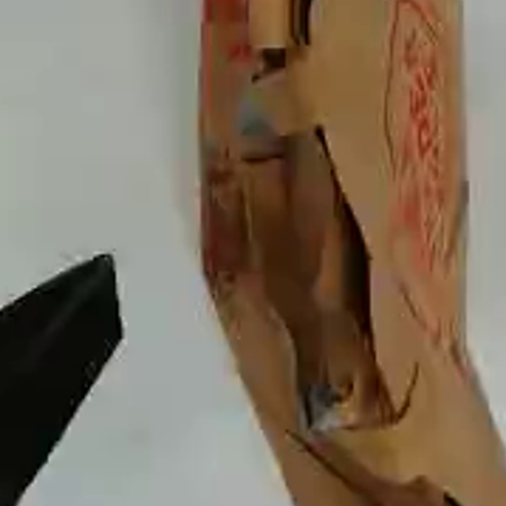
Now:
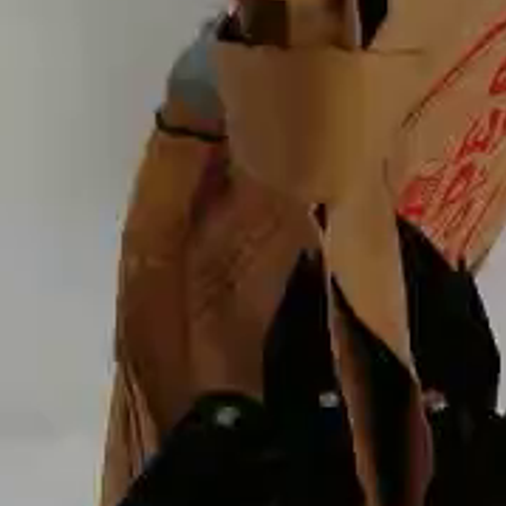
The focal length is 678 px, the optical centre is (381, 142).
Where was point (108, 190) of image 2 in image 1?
[163, 229]
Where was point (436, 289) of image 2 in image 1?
moved
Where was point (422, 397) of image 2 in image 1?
moved
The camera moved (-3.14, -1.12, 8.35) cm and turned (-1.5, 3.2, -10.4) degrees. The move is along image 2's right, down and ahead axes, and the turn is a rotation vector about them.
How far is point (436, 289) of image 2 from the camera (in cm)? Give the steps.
Same point in image 1: it moved, so can't triangulate
Depth by eye ≈ 16.6 cm
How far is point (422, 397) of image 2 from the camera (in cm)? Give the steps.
Same point in image 1: it moved, so can't triangulate
Depth by eye ≈ 13.1 cm
